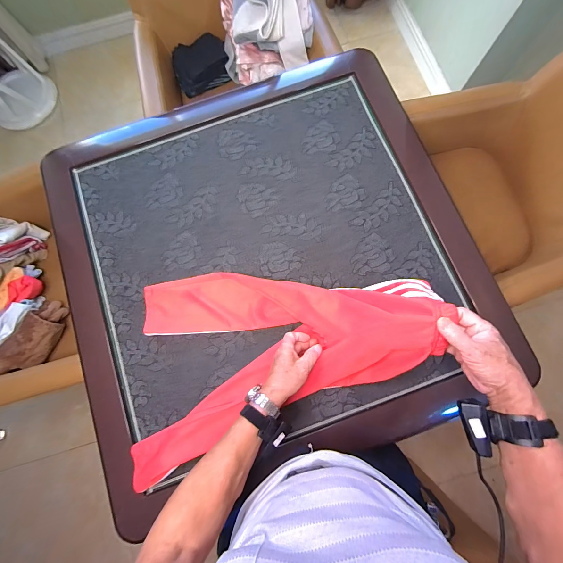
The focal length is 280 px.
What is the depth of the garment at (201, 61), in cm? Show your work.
Edge pixels: (175, 77), (227, 56)
Physical size ≈ 22.0 cm
Size in pixels = √((227 − 175)² + (77 − 56)²) = 56 px
Depth = focal length × physical size / size in pixels = 280 × 22.0 / 56 = 110.0 cm
